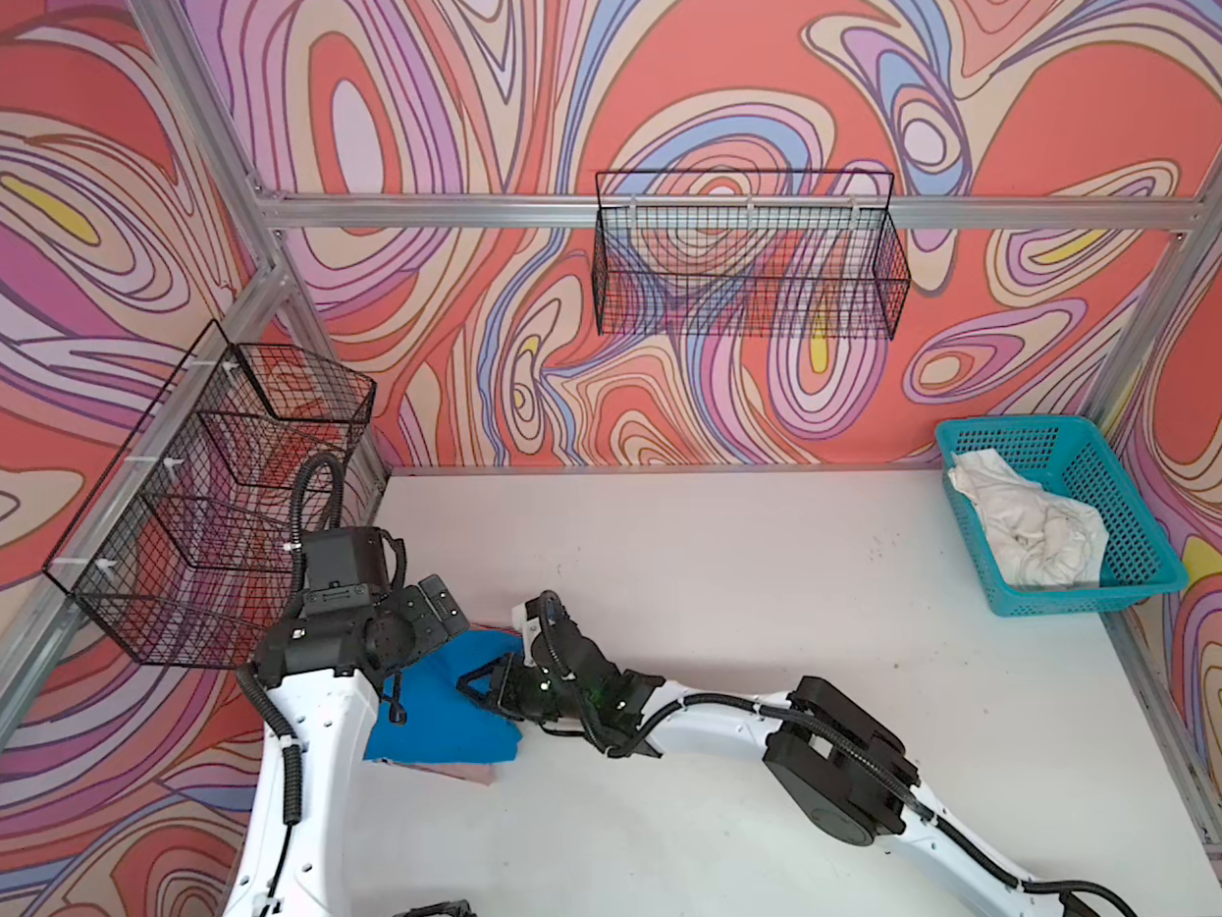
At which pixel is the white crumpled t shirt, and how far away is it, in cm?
(1040, 536), 109.3 cm
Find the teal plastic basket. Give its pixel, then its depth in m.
(1070, 457), 1.195 m
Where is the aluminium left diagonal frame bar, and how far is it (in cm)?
(15, 674), 56.2 cm
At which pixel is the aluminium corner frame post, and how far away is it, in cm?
(208, 90), 80.6 cm
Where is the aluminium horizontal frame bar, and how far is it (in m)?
(275, 212), 0.904 m
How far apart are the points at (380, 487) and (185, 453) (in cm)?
48.7
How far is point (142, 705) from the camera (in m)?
0.740
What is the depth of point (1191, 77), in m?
0.837
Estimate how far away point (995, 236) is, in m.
0.983
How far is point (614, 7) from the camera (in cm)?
78.8
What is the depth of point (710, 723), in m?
0.679
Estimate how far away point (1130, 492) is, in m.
1.084
